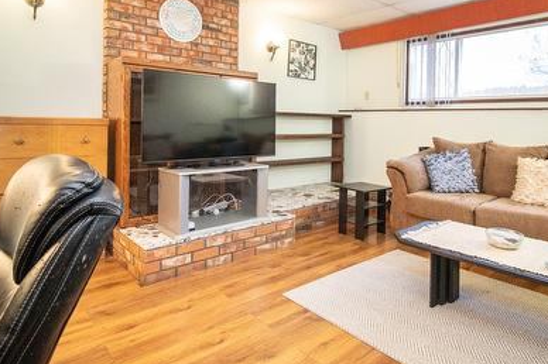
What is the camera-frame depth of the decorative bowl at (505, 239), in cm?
204.3
